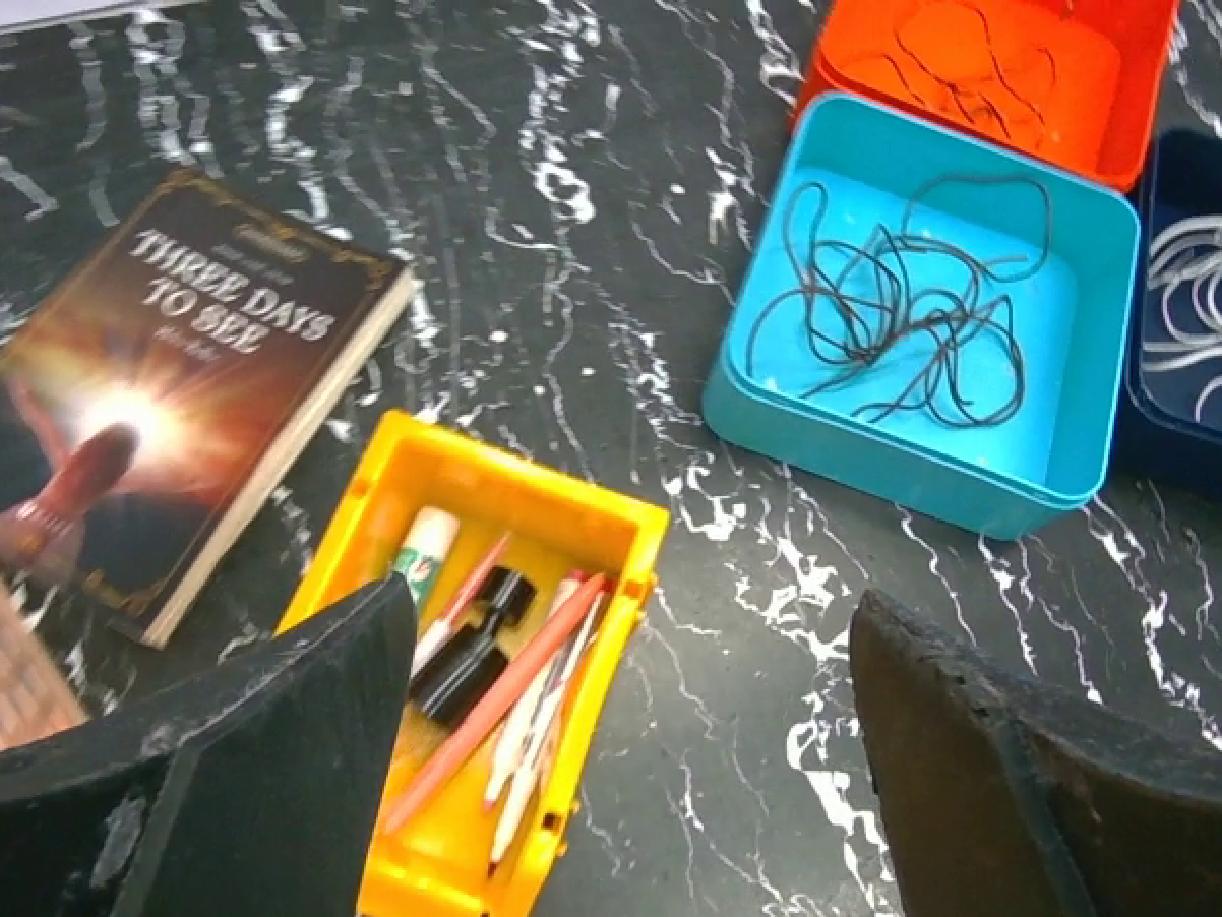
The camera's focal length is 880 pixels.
Compared with the spot now at the image centre, does the shallow teal plastic tray @ (993, 478) slip out of the picture earlier or later when the camera turns right?
later
Which half of the photo would you search to find the shallow teal plastic tray @ (993, 478), left or right?
right
